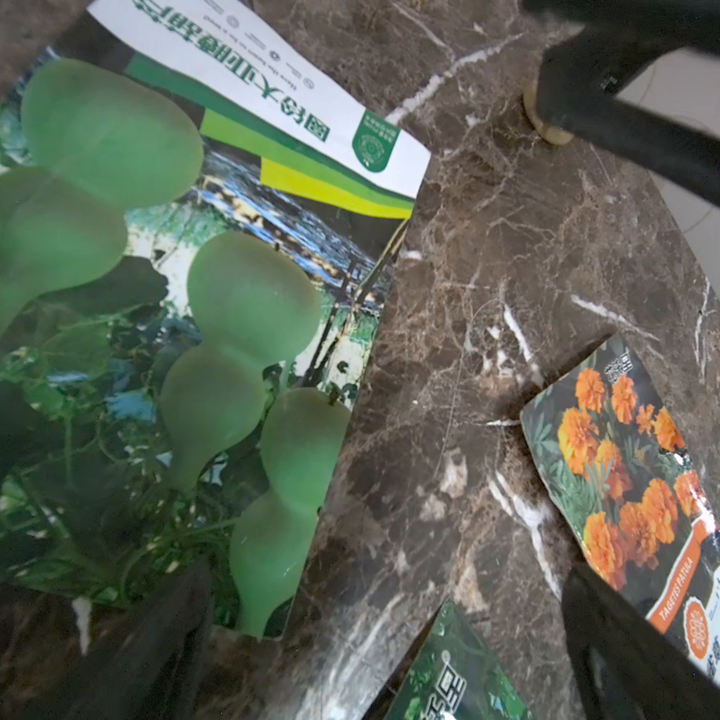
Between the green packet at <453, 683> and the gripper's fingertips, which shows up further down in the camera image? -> The green packet at <453, 683>
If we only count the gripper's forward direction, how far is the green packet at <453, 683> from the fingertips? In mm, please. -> 6 mm
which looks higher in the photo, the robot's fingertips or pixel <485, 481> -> Pixel <485, 481>
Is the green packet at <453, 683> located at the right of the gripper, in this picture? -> Yes
